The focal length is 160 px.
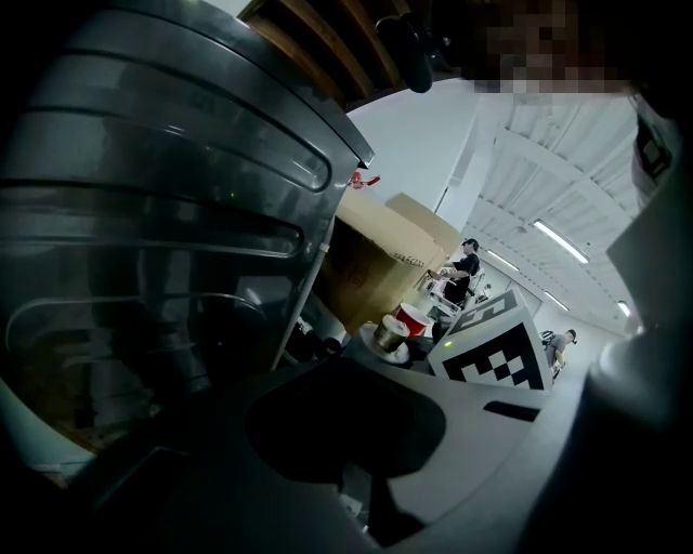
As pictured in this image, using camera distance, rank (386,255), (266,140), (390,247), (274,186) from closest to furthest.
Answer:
(266,140) → (274,186) → (390,247) → (386,255)

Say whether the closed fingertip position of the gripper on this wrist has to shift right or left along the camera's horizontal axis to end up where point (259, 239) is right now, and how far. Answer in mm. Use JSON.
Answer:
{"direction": "left", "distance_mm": 108}

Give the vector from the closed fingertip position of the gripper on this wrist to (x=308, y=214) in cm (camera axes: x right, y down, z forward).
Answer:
(-5.8, -13.6, 9.9)

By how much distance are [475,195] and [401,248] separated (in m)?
2.126

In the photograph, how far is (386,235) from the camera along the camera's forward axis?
0.311 metres

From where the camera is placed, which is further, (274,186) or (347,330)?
(347,330)

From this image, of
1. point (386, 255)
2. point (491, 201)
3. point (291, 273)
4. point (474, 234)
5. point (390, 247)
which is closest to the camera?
point (291, 273)

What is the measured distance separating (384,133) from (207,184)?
1656mm

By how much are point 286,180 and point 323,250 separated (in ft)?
0.436

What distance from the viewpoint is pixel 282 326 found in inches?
11.71

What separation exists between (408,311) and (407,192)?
3.711 ft

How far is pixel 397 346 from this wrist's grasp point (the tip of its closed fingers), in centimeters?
5.7

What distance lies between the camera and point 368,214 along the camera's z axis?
36.8 cm

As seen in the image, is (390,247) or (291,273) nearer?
(291,273)

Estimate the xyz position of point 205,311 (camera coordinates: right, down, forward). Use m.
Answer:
(-0.170, 0.042, 0.161)

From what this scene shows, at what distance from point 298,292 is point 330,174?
0.196 metres

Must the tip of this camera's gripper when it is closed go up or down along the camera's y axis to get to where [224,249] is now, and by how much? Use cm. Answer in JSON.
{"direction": "up", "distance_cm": 8.2}

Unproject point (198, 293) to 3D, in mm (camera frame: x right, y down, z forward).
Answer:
(-164, 20, 146)

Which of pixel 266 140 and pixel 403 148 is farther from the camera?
pixel 403 148

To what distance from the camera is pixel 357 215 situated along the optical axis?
1.120 ft

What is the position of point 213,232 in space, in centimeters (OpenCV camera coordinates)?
(-12.9, -4.3, 13.2)

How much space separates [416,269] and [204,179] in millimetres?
506

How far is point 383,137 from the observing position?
116.8cm

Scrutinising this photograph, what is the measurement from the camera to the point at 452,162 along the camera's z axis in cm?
93.6

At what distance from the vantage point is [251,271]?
190 mm

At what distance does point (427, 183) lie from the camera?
1043 millimetres

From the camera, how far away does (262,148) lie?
0.122 meters
